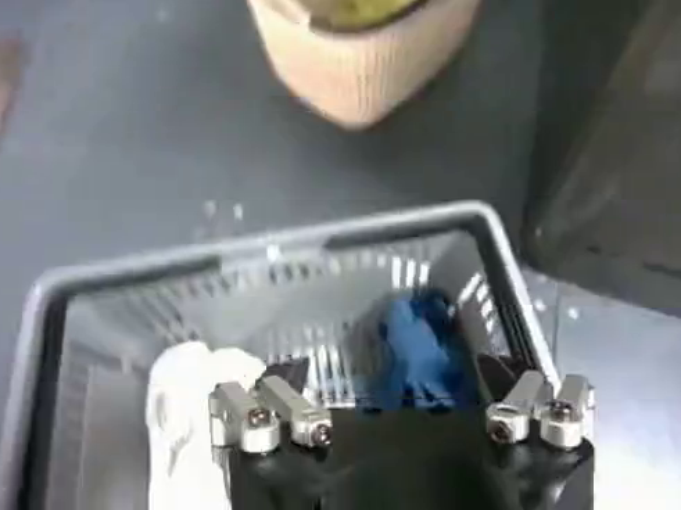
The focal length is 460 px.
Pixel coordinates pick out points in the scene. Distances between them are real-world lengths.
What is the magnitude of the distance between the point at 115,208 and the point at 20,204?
0.143 m

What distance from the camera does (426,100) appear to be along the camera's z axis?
64.6cm

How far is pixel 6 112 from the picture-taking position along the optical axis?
2.474 feet

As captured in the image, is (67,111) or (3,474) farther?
(67,111)

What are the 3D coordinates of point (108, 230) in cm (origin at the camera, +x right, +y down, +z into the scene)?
(-29.4, -3.1, 60.5)

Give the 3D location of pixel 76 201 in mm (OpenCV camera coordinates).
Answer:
(-352, -72, 638)

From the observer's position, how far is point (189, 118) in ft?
2.263

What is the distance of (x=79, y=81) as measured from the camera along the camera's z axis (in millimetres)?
771

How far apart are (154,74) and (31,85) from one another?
21.0 cm

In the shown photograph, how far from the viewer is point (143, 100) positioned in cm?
72.5

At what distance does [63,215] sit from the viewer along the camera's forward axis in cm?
62.9

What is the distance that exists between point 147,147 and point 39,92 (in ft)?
0.840

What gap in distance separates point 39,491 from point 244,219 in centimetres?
33.6

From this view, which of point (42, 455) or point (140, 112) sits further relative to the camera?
point (140, 112)

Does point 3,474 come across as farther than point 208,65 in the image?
No

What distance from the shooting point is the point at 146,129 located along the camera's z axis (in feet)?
2.270

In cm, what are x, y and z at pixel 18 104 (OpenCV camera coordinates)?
(-51.0, -23.9, 76.3)

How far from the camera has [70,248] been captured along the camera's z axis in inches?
23.60

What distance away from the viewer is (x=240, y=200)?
60.2 cm

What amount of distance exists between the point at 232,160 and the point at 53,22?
53.1cm

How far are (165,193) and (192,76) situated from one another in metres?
0.230
